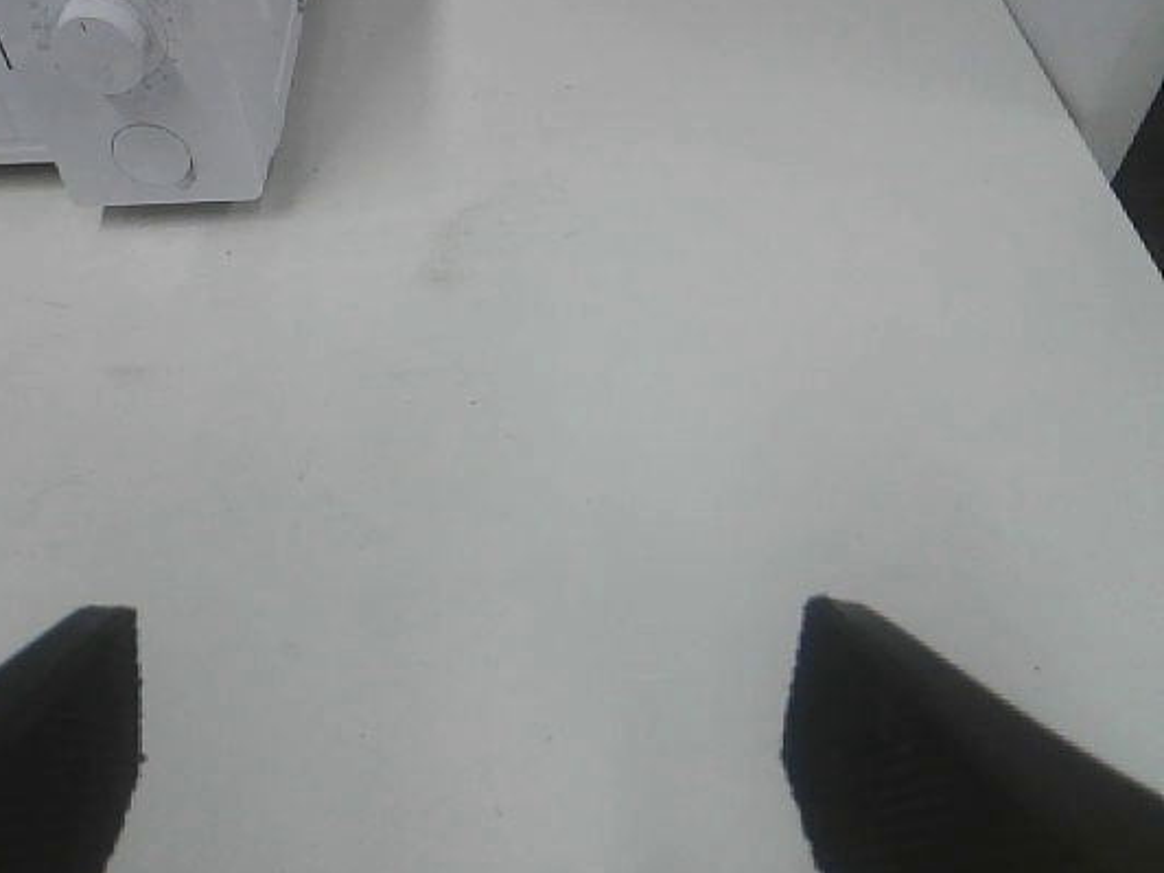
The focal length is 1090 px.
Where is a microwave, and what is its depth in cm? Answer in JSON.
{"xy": [117, 49], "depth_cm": 44.0}
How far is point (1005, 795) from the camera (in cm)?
8.0
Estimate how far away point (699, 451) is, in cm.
43.4
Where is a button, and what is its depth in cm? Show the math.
Pixel: (149, 152)
Edges: (112, 155), (191, 155)
Size in the image = 191 - 112 = 79 px
True size: about 3.6 cm
Depth = focal length * true size / size in the image = 1090 * 3.6 / 79 = 49.7 cm
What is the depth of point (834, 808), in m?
0.109
